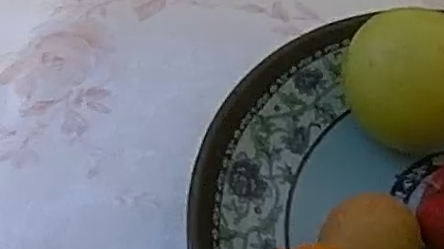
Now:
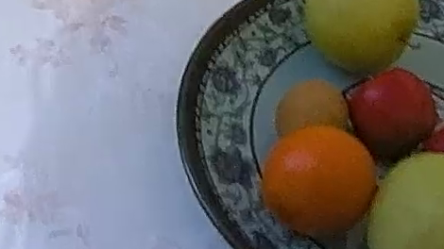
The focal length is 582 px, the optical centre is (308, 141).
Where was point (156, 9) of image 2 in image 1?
[142, 76]
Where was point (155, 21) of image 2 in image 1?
[142, 93]
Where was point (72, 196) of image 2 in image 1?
out of view
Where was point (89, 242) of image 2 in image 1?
out of view
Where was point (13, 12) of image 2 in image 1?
out of view
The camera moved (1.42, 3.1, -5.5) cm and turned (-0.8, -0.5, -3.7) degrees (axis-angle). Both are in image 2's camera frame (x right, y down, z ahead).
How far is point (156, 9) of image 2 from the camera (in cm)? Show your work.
Same point in image 1: (142, 76)
Lens distortion: too large to triangulate
Depth ≈ 25.9 cm
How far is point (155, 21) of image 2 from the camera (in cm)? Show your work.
Same point in image 1: (142, 93)
Lens distortion: too large to triangulate
Depth ≈ 25.4 cm
